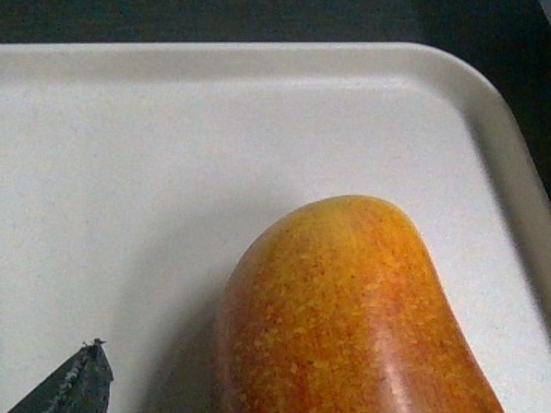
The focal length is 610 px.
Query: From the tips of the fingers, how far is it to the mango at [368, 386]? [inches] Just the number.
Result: 0.2
